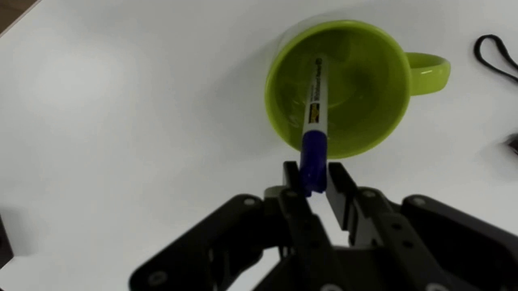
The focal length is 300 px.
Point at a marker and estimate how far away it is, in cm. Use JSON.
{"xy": [313, 148], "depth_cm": 16.7}
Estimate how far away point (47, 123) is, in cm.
30.9
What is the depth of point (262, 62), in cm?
26.6
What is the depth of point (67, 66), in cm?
28.1
